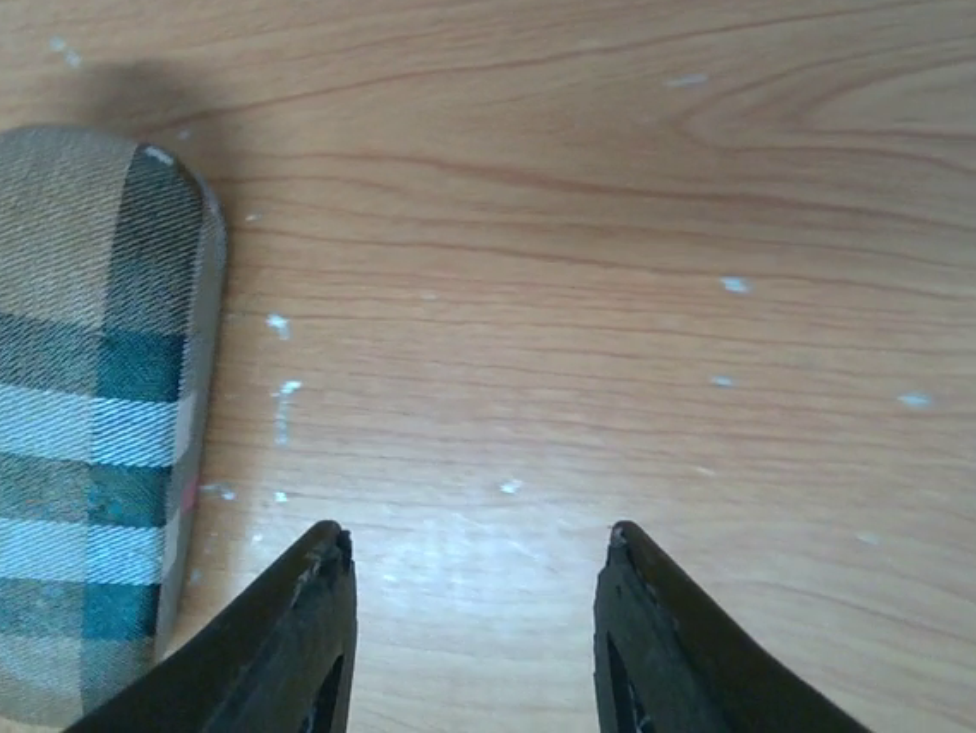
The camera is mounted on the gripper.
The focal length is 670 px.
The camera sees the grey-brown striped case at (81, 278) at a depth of 148 mm.
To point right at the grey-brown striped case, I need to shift 87 mm to the left and 12 mm up.
